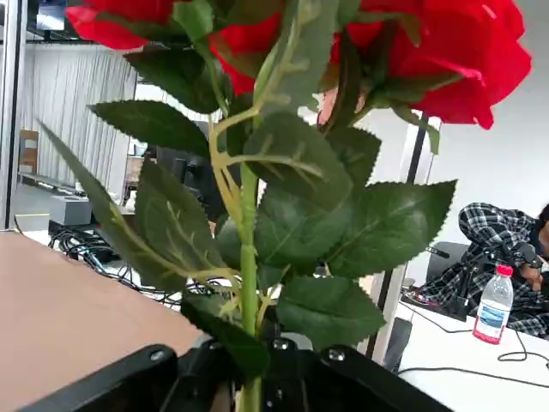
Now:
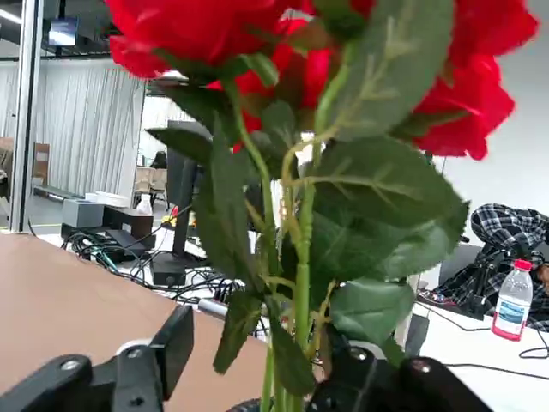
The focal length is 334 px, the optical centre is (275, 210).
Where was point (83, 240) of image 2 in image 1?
[70, 239]
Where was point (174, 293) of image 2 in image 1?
[161, 295]
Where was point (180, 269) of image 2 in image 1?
hidden
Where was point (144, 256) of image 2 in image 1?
hidden
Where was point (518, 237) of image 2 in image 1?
[503, 235]
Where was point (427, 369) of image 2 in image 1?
on the gripper
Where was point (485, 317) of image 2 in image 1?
[468, 318]
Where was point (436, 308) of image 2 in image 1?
[420, 309]
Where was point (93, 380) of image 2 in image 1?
on the gripper
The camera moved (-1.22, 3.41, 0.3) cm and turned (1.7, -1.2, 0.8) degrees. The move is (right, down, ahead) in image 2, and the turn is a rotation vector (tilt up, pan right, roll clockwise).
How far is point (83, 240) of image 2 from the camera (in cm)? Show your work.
Match in image 1: (70, 239)
Lens distortion: small
Corrected for the turn = (70, 239) rotated by (-1.7, 1.2, -0.8) degrees = (79, 251)
Disparity in y = 251 − 240 = 11 px
Pixels from centre = 251 − 210 = 41 px
Depth = (focal length × move down − pixels from centre × move ahead) ÷ disparity = (334 × 3.41 − 41 × 0.3) ÷ 11 = (1138.94 − 12.3) ÷ 11 = 1126.64 ÷ 11 = 102.4 cm
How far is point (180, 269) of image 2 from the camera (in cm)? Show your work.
Match in image 1: hidden, so can't triangulate
Depth ≈ 93.1 cm
